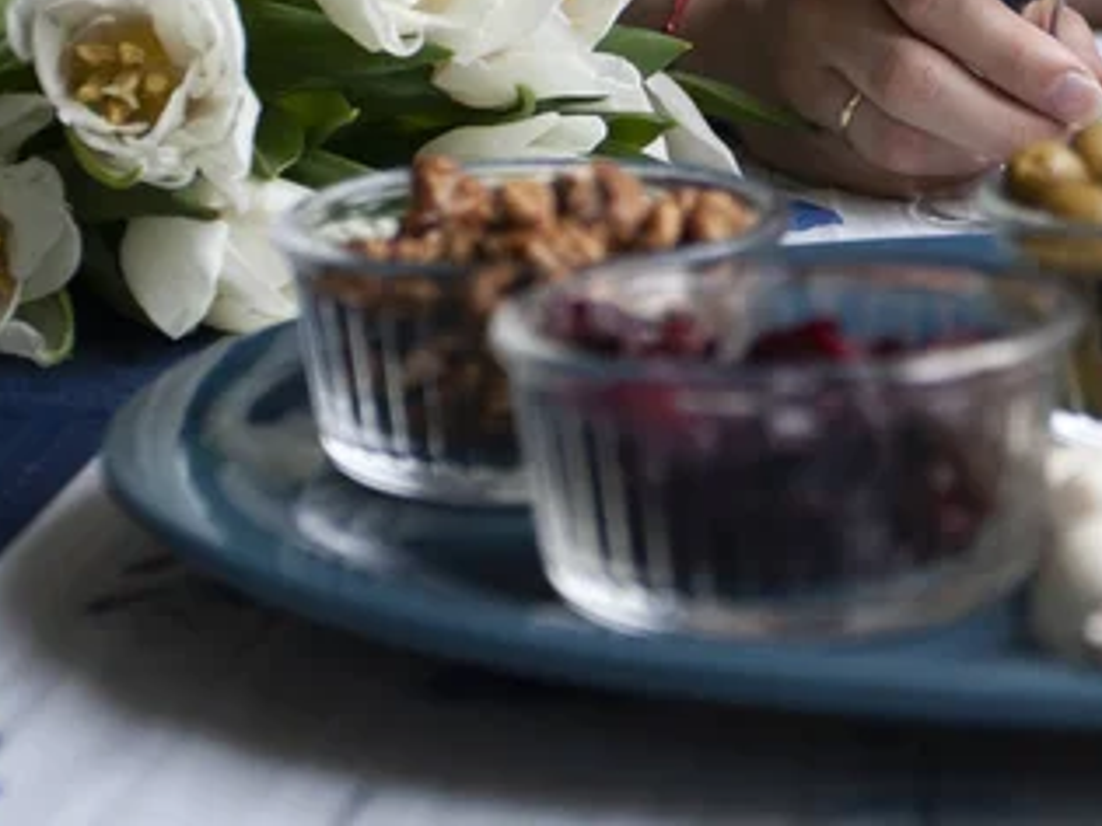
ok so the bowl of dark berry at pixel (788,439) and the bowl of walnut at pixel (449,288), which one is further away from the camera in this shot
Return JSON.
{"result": "bowl of walnut"}
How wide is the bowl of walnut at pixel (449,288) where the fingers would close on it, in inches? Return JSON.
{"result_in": 3.4}
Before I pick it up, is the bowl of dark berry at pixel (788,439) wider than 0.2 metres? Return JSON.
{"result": false}
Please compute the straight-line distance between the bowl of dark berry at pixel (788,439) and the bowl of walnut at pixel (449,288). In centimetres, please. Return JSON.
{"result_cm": 12.5}
